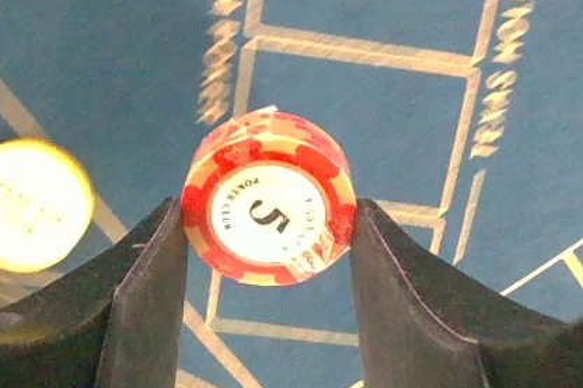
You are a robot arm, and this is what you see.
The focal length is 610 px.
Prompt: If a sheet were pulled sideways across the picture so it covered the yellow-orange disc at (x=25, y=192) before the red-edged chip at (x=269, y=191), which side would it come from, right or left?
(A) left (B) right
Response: (A)

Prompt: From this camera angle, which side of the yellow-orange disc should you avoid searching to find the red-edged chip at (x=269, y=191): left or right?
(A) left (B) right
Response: (A)

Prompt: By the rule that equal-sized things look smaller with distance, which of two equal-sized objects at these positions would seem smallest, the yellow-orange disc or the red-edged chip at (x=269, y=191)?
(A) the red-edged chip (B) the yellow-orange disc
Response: (B)

